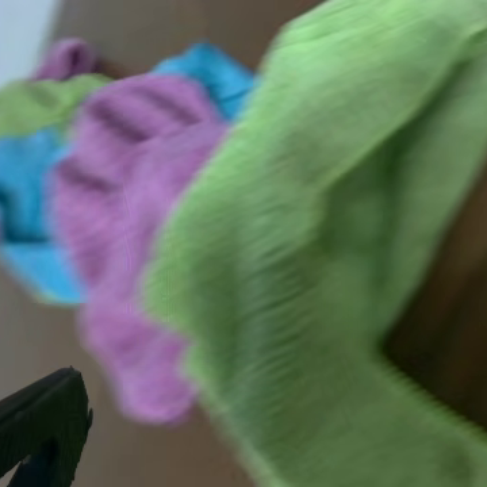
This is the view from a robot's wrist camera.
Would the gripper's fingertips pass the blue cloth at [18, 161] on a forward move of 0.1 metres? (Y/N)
N.
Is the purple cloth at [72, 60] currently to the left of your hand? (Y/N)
Y.
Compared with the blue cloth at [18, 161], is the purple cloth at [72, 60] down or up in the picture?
Up.
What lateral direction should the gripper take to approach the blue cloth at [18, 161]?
Left.
